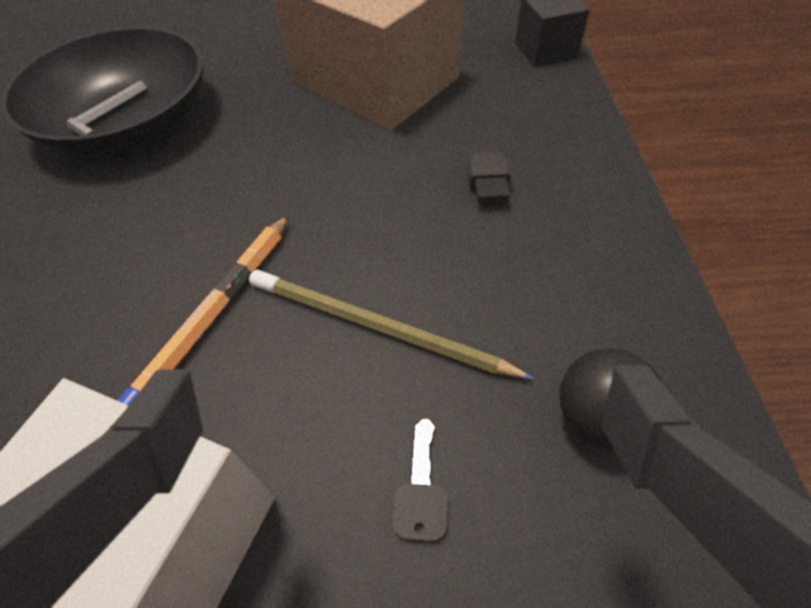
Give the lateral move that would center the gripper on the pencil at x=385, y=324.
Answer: 0.8 centimeters to the left
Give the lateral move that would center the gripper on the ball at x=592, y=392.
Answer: 7.1 centimeters to the right
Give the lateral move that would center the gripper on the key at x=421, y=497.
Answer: 0.7 centimeters to the right
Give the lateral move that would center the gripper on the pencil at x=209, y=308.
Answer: 9.4 centimeters to the left
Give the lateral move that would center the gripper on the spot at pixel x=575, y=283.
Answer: 8.9 centimeters to the right
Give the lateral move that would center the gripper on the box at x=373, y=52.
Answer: 1.6 centimeters to the left
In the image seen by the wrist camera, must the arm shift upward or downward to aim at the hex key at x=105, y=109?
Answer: up
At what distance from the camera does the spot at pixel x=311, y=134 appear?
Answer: 34.1 centimeters
